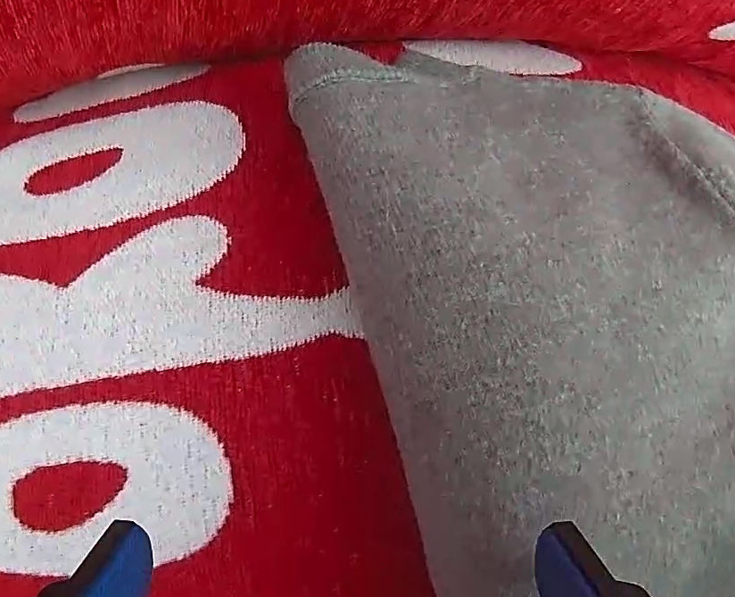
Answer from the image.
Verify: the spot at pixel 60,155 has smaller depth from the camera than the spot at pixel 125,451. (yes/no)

no

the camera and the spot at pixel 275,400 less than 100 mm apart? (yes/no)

no

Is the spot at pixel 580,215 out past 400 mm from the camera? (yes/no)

no

